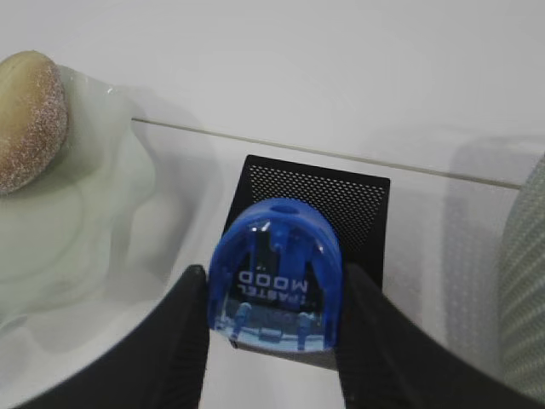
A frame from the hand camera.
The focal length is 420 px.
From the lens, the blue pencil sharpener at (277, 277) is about 11 cm away.
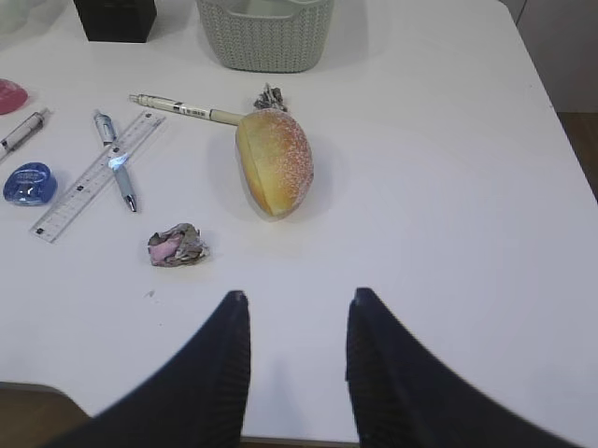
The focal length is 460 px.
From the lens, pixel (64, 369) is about 32 cm away.
